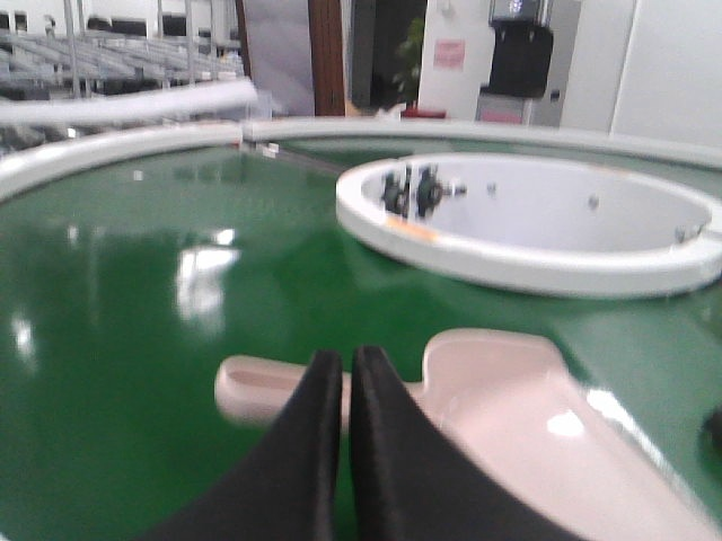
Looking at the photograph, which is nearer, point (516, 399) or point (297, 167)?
point (516, 399)

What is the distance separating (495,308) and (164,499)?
37.4 centimetres

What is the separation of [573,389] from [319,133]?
118.3 cm

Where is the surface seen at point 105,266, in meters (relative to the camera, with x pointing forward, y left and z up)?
(0.624, 0.265, -0.023)

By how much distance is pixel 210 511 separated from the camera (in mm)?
70

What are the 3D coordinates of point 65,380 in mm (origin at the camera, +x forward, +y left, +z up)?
(425, 210, -102)

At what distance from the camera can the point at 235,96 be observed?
176.3cm

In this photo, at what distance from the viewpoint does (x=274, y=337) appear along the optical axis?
0.502 m

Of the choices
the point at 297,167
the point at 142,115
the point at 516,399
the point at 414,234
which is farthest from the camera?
the point at 142,115

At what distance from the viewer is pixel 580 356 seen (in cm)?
49.5

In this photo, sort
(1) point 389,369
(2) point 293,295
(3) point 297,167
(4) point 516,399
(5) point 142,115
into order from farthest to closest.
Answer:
(5) point 142,115 > (3) point 297,167 > (2) point 293,295 > (4) point 516,399 > (1) point 389,369

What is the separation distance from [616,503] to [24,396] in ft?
1.321

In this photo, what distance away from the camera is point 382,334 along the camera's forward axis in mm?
519

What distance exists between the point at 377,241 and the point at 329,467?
61.9 centimetres

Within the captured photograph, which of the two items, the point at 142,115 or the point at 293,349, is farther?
the point at 142,115

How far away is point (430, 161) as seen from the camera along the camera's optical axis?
1097mm

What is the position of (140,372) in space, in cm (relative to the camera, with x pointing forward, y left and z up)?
(43.8, 15.9, -9.9)

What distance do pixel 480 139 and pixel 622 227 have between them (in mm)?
671

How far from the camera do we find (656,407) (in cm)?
43.0

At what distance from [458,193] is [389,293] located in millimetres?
576

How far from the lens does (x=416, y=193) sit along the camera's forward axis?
3.536 feet

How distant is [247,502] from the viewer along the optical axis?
7.2 centimetres

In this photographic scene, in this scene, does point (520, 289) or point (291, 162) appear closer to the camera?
point (520, 289)
